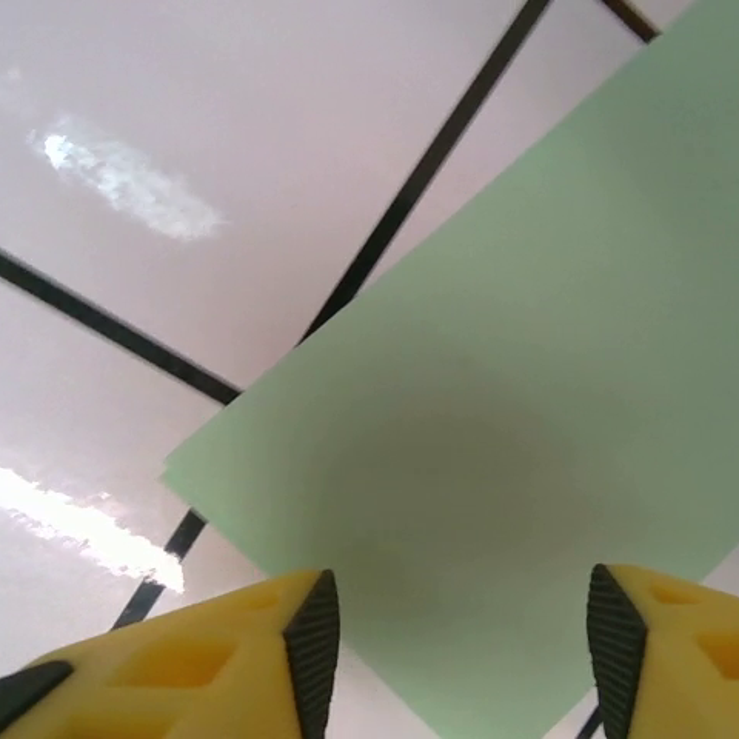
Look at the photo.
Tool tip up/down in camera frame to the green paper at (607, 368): up
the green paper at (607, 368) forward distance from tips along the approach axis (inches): 2
